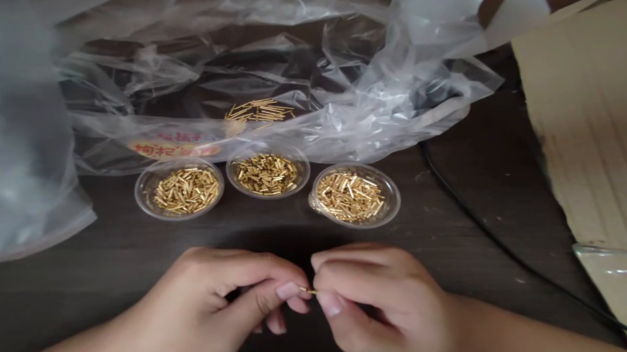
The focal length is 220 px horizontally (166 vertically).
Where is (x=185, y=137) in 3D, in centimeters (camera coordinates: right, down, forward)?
(-13.3, -5.3, 20.0)

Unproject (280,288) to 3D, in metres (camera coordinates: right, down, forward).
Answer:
(-0.023, 0.097, 0.149)

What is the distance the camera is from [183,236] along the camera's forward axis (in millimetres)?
189

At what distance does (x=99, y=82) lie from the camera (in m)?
0.16

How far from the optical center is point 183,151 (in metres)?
0.20

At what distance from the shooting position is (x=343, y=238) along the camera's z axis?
231 mm

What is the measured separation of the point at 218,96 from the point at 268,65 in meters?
0.08

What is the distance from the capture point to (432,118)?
7.59 inches

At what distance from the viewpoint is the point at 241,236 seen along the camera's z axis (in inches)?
7.96

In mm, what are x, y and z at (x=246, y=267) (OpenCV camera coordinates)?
(-42, 74, 133)

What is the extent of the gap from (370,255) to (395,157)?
16.4cm

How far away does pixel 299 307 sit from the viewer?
16.2 centimetres

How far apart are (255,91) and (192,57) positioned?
0.271 feet

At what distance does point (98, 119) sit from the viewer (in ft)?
0.52

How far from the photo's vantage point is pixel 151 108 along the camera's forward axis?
0.22 m

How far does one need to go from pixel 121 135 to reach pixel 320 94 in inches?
9.20
